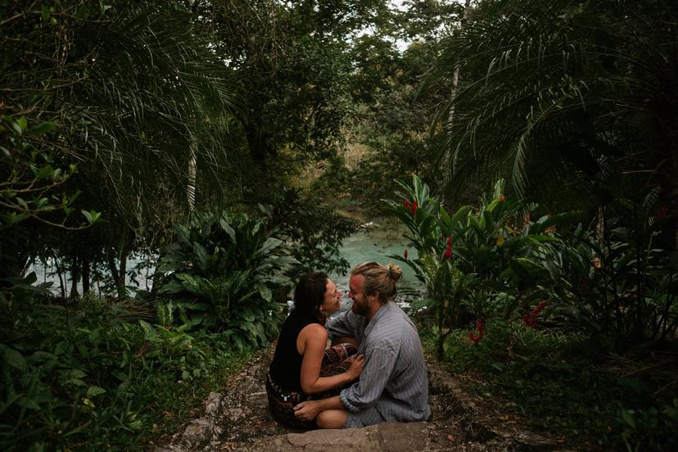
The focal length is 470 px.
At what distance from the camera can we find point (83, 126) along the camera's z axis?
338 cm

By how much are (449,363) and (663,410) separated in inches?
81.2

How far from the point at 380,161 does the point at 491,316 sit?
8.98 meters

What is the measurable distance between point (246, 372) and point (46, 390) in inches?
84.2

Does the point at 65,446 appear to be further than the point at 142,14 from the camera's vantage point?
No

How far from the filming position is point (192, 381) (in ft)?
12.3

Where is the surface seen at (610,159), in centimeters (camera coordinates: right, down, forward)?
(221, -54, 379)

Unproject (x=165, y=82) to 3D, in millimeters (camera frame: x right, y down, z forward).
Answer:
(-1523, -1264, 4094)

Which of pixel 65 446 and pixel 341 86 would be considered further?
pixel 341 86

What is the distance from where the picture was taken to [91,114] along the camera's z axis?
3.56m

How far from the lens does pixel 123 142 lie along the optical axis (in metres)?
3.96

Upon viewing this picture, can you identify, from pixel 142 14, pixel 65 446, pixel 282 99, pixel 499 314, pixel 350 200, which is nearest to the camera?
pixel 65 446

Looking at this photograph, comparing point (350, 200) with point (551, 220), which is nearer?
point (551, 220)

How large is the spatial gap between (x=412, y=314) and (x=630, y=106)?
4.32m

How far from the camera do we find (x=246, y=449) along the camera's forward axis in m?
2.72

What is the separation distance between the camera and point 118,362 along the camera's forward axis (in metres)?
3.24

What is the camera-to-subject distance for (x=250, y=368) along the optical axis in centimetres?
452

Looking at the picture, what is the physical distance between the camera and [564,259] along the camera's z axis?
12.4 ft

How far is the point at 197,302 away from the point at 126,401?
82.7 inches

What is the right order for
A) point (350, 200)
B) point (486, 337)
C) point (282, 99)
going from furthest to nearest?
1. point (350, 200)
2. point (282, 99)
3. point (486, 337)

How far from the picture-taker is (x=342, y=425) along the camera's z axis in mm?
3162

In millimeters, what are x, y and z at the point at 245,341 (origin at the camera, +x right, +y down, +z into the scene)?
(-995, 1230, 4941)

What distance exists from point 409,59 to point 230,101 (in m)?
8.25
